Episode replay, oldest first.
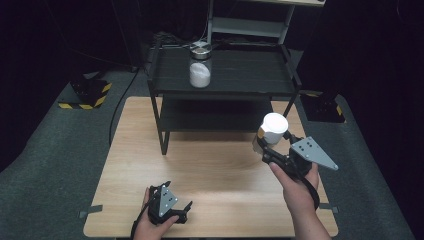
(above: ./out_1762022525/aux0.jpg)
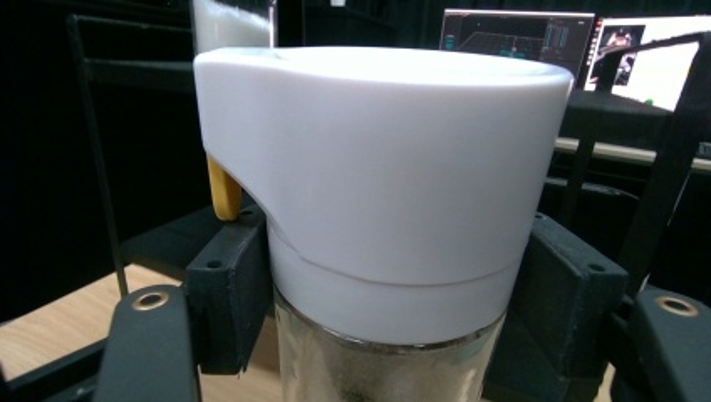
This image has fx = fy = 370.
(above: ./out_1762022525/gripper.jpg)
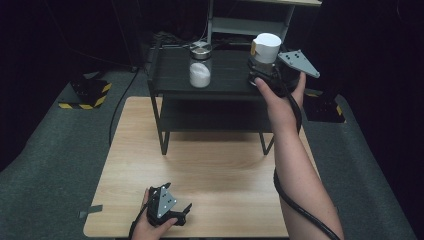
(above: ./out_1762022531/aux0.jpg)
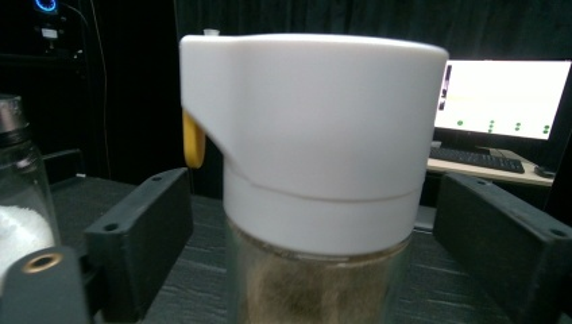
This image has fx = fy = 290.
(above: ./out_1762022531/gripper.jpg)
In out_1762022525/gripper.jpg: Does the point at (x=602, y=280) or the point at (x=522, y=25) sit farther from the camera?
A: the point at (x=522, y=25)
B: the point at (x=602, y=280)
A
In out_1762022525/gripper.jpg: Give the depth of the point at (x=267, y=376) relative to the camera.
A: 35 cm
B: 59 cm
A
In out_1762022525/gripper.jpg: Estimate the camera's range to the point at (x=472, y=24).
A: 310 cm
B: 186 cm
B
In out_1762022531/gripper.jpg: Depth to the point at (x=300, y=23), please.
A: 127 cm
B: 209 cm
B
